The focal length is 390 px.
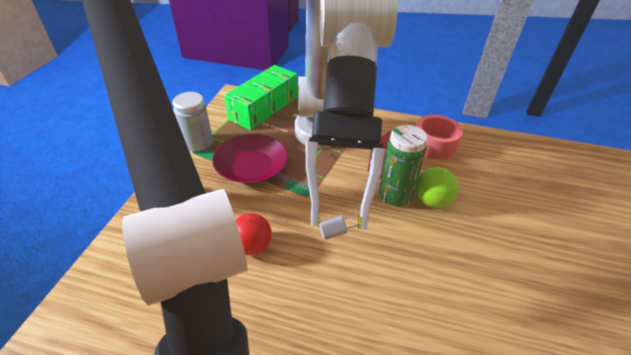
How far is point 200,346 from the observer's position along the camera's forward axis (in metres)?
0.242

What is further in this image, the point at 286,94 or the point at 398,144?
the point at 286,94

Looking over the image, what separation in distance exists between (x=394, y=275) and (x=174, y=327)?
0.441 meters

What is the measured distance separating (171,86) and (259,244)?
2233 millimetres

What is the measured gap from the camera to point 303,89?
0.771 m

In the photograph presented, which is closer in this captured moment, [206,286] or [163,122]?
[206,286]

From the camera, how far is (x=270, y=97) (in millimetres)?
897

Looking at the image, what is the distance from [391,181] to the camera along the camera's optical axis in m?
0.687

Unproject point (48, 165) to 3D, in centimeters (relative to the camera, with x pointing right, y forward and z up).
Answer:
(-136.4, 196.9, 6.3)

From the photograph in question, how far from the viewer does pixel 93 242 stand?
653 mm

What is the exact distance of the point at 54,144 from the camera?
208.6cm

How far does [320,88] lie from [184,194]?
54.4 cm

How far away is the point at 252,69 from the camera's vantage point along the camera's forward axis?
8.956 feet

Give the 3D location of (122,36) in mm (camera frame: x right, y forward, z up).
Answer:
(-163, 325, 119)

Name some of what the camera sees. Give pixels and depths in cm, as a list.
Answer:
- box (261, 96): 86.8 cm
- jar (402, 165): 65.1 cm
- plate (249, 158): 81.0 cm

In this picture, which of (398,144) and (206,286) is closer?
(206,286)

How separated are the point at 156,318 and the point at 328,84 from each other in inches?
16.22

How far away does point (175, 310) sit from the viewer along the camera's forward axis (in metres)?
0.236
